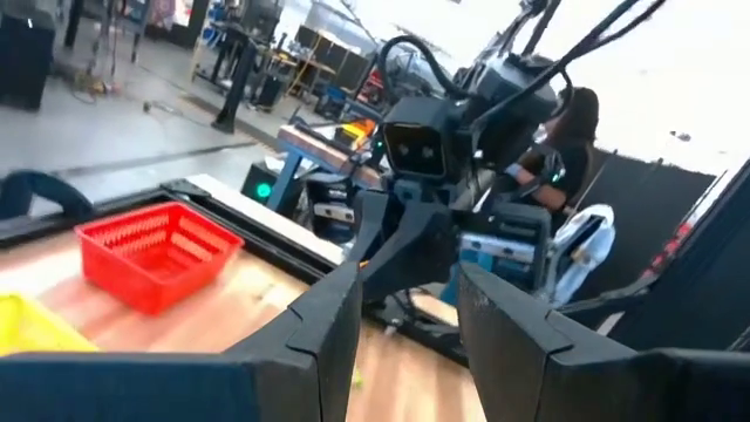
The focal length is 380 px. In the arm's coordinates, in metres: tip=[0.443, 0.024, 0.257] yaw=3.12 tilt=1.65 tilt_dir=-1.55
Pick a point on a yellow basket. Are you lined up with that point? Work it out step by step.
Yellow basket: pixel (35, 332)
Spot straight below the gripper: below the image
Offset right in the image ≈ -0.191 m
Offset up in the image ≈ 0.146 m
Image right, in the arm's axes = (cos(yaw), sin(yaw)) = (cos(3.12), sin(3.12)) = (-1.000, 0.022)
Image up, in the arm's axes = (-sin(yaw), cos(yaw)) = (-0.022, -1.000)
Move = offset right × image right + offset up × image up = -0.191 × (-1.000, 0.022) + 0.146 × (-0.022, -1.000) = (0.188, -0.150) m
Target = tip + move = (0.443, 0.024) + (0.188, -0.150) = (0.631, -0.126) m
Distance to move = √(0.188² + (-0.150)²) = 0.241 m
Lined up (within 0.02 m)? 0.241 ≥ 0.02, so no
